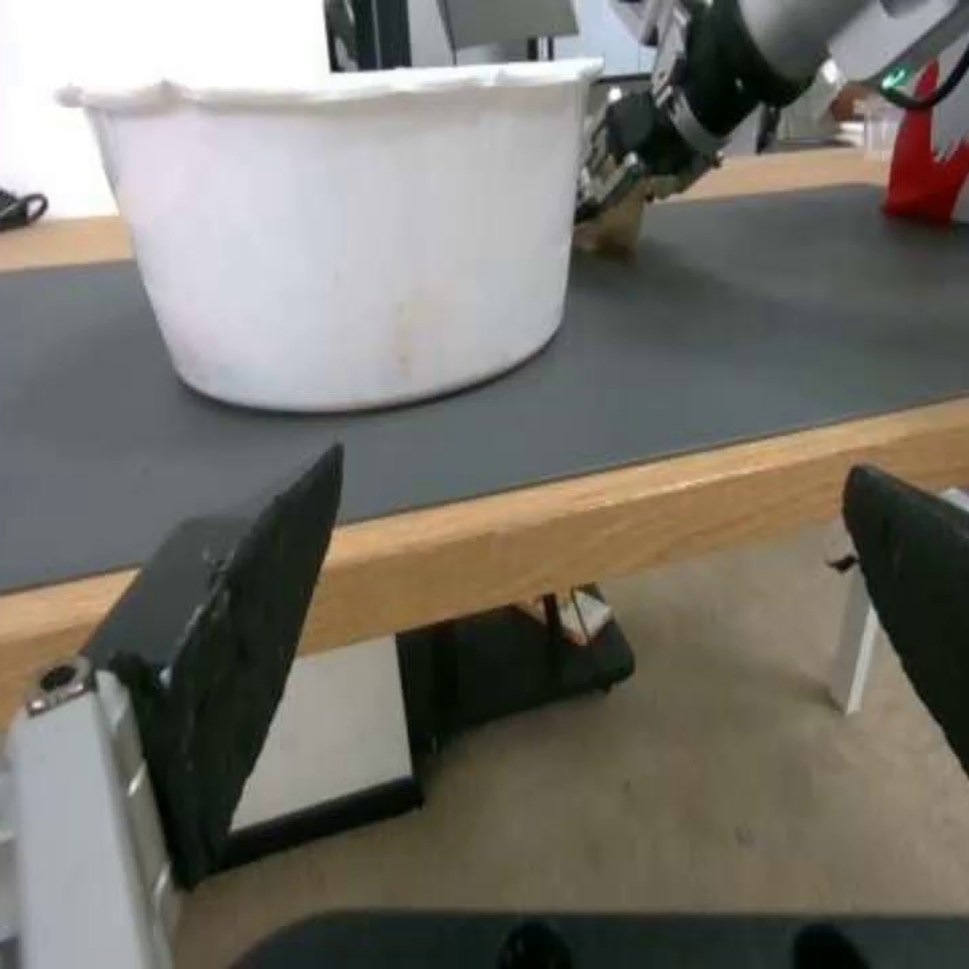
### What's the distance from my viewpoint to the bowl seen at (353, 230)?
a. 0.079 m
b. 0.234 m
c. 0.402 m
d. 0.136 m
b

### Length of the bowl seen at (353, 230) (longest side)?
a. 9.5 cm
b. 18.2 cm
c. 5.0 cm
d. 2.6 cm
b

